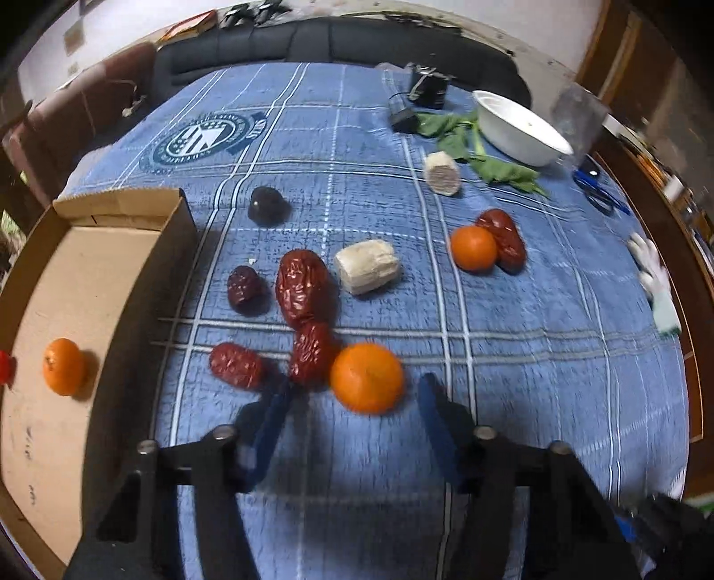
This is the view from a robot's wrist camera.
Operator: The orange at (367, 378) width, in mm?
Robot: About 34mm, judging by the image.
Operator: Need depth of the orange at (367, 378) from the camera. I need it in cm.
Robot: It's 10.9cm away.
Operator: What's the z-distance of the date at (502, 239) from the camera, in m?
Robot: It's about 0.161m away.
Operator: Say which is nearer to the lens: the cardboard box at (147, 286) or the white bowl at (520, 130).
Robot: The cardboard box is nearer.
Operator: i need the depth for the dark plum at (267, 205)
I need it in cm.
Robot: Close to 16.2cm.
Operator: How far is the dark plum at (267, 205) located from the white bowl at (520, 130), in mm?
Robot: Best guess: 272mm.
